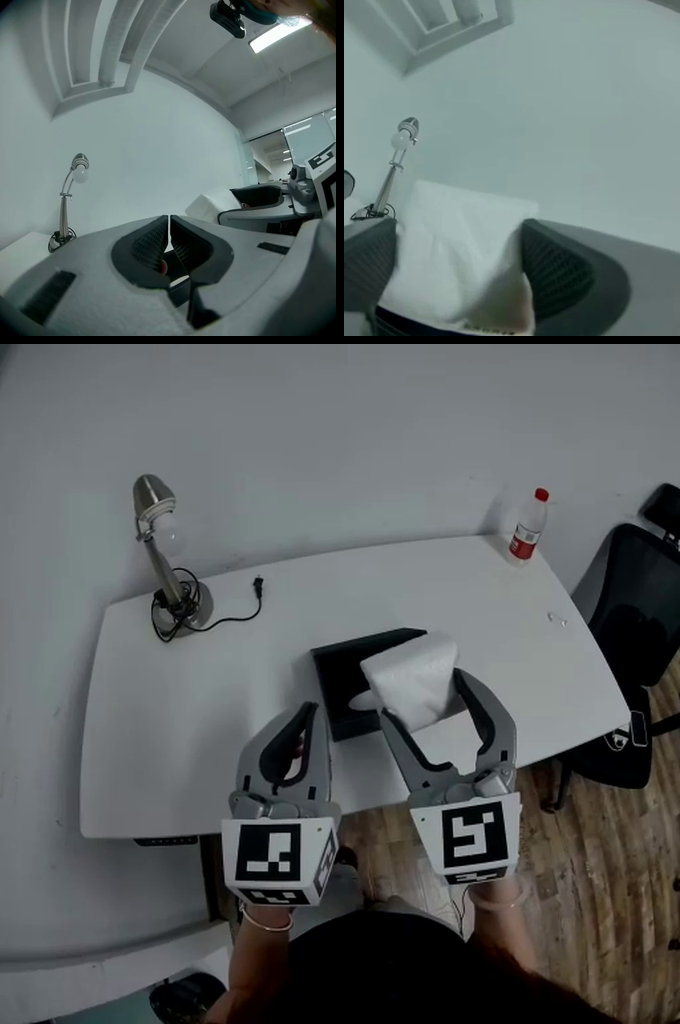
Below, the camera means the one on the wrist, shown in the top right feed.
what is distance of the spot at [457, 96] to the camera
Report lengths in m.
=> Roughly 0.705m from the viewpoint.
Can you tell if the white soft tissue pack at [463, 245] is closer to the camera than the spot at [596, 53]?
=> Yes
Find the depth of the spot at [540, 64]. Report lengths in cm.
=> The depth is 71.6cm.
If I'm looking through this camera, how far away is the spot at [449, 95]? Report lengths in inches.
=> Around 27.8in.
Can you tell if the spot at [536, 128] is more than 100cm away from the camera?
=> No
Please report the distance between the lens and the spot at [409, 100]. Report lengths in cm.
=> The spot at [409, 100] sits about 70.9cm away.
